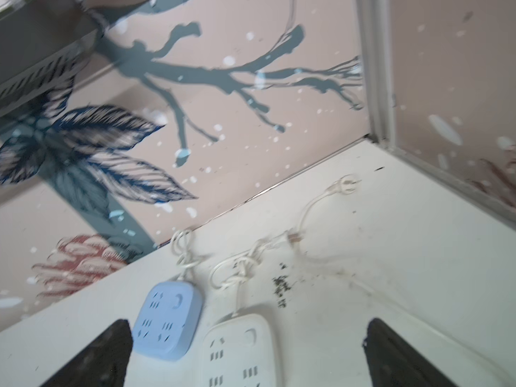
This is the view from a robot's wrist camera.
Q1. Tell me the sideways distance I'd have to cover to line up with the blue square socket at pixel 167,324.
[a] left 11.4 centimetres
[b] right 11.4 centimetres
A1. [a]

Q2. Tell me the sideways distance I'd have to cover to line up with the white square socket at pixel 241,364.
A2. left 0.6 centimetres

Q3. What's the forward offset of the blue square socket at pixel 167,324 from the fingertips along the tool axis?
[a] 16.7 centimetres
[b] 10.6 centimetres
A3. [a]

